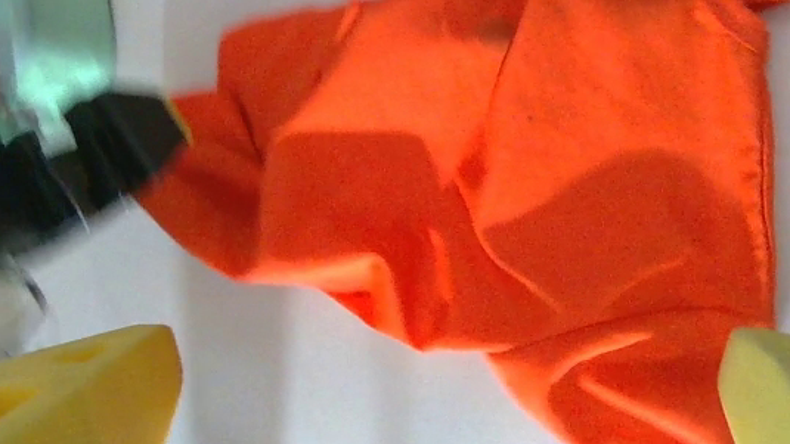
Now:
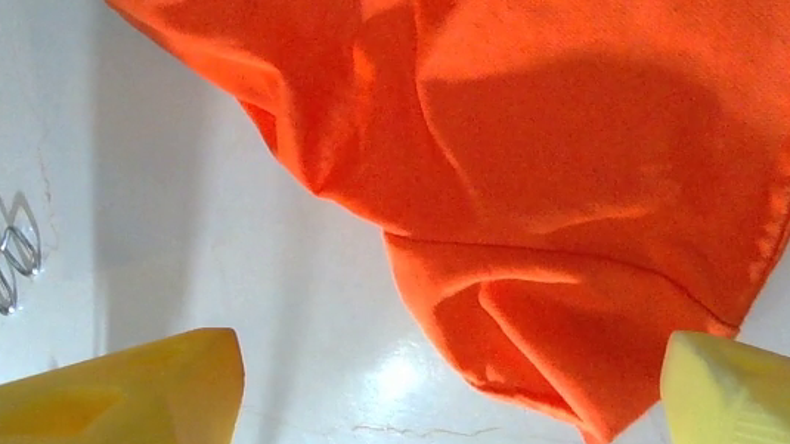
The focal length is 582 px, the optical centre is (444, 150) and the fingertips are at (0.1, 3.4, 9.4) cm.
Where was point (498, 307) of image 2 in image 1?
[598, 380]
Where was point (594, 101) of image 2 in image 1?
[605, 200]
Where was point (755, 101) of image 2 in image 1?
[708, 161]
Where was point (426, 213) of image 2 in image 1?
[516, 325]
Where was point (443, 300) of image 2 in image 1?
[552, 388]
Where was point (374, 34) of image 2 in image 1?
[435, 213]
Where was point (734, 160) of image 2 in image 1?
[713, 204]
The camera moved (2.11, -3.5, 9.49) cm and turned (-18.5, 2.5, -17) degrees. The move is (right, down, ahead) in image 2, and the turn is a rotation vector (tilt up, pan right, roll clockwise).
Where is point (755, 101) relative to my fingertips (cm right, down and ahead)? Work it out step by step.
Same point in image 1: (708, 161)
Lens distortion: small
Without the rotation = (708, 161) rotated by (18.5, -2.5, 17) degrees = (697, 48)
Disparity in x = 697 - 755 = -58 px
Pixels from centre = 697 - 444 = 253 px
Depth = (focal length · move right - pixels from centre · move ahead) / disparity = (582 · 2.11 - 253 · 9.49) / (-58) = (1228.02 - 2400.97) / (-58) = -1172.95 / (-58) = 20.2 cm
Right of the camera = (x - centre x) · depth / focal length = (755 - 444) · 20.2 / 582 = 10.8 cm
Down from the camera = (y - centre y) · depth / focal length = (101 - 150) · 20.2 / 582 = -1.7 cm
Offset = (right, down, depth) - fingertips = (10.8, -1.7, 20.2) - (0.1, 3.4, 9.4) = (10.7, -5.1, 10.8) cm
Between the fingers? no
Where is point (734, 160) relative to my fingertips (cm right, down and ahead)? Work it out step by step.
Same point in image 1: (713, 204)
Lens distortion: small
Without the rotation = (713, 204) rotated by (18.5, -2.5, 17) degrees = (684, 90)
Disparity in y = 90 - 160 = -70 px
Pixels from centre = 90 - 150 = -60 px
Depth = (focal length · move down - pixels from centre · move ahead) / disparity = (582 · (-3.5) - (-60) · 9.49) / (-70) = (-2037 - (-569.4)) / (-70) = -1467.6 / (-70) = 21.0 cm
Right of the camera = (x - centre x) · depth / focal length = (734 - 444) · 21.0 / 582 = 10.5 cm
Down from the camera = (y - centre y) · depth / focal length = (160 - 150) · 21.0 / 582 = 0.4 cm
Offset = (right, down, depth) - fingertips = (10.5, 0.4, 21.0) - (0.1, 3.4, 9.4) = (10.4, -3.0, 11.6) cm
Between the fingers? no
